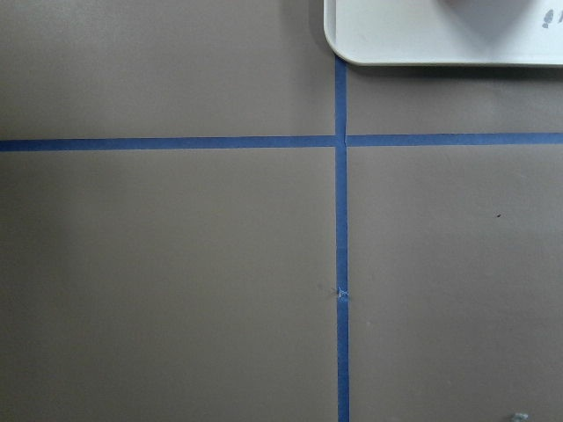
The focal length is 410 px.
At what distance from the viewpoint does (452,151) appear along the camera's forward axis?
35.3 centimetres

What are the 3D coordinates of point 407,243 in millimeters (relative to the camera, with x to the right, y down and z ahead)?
(109, 26, 355)

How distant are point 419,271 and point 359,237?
59 millimetres

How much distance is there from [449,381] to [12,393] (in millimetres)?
386

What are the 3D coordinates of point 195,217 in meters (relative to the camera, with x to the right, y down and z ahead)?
(-0.075, 0.004, 0.357)

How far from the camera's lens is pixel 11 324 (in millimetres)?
360

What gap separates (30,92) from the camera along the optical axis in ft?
1.17

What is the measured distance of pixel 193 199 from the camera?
35.6 cm

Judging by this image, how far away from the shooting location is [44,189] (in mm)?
358

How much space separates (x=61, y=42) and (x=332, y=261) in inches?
11.95

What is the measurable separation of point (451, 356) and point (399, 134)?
19.8 centimetres

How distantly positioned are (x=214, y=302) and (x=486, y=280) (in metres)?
0.24

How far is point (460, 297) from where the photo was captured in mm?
355

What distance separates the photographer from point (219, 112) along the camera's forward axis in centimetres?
35.5

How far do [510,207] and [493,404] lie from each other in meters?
0.17

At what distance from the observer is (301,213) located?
0.36 meters

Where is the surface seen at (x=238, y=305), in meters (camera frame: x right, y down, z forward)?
(-0.038, 0.081, 0.358)

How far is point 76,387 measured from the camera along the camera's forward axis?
36.1cm
